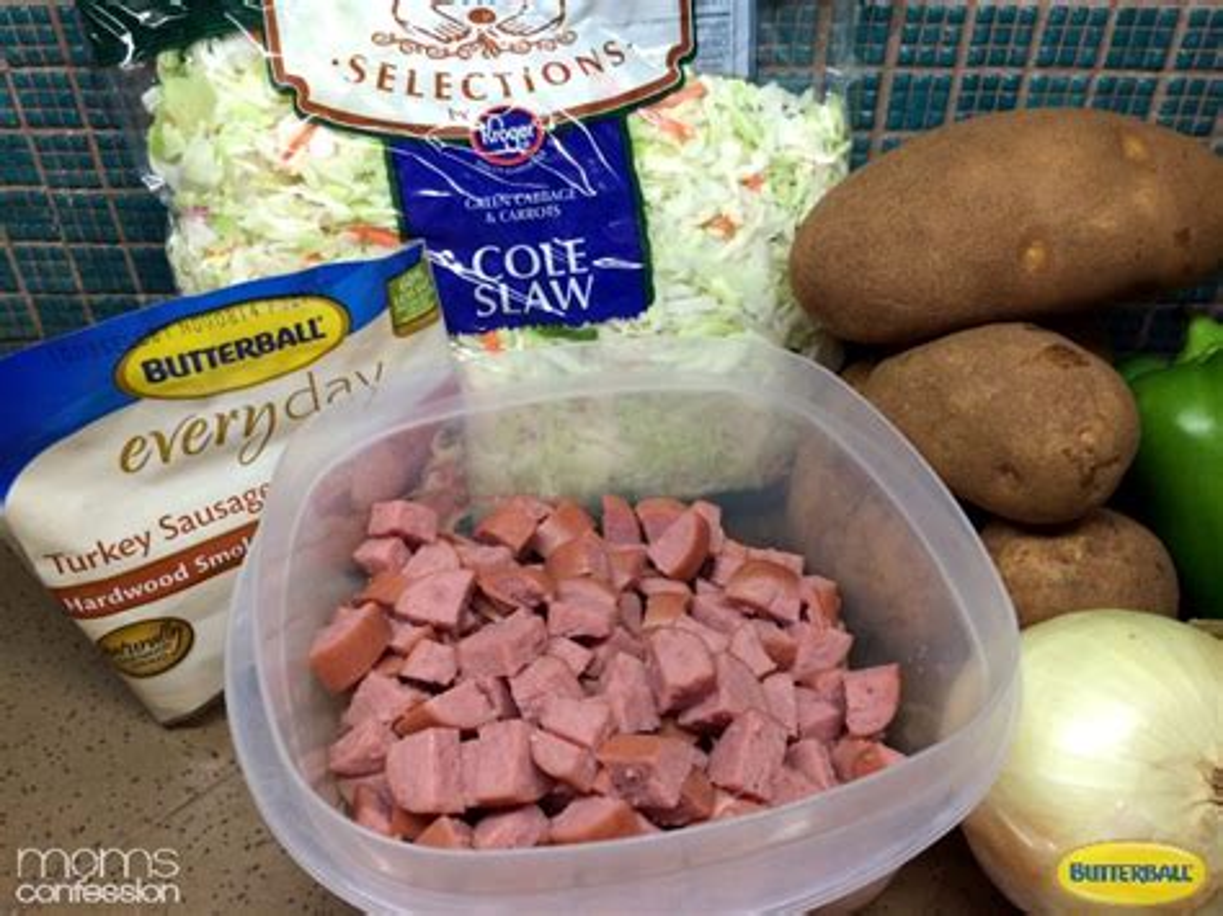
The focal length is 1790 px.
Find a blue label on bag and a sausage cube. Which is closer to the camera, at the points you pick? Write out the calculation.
Blue label on bag: at (527, 223), depth ≈ 51.5 cm
Sausage cube: at (646, 767), depth ≈ 43.5 cm
Compare the depths: 43.5 < 51.5
Closer to the camera: sausage cube
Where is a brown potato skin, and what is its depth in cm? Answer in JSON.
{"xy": [1012, 419], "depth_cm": 48.5}
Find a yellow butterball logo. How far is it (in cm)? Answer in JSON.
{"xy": [233, 347], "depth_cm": 49.0}
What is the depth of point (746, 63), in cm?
52.3
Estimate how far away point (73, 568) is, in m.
0.495
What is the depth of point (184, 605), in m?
0.515
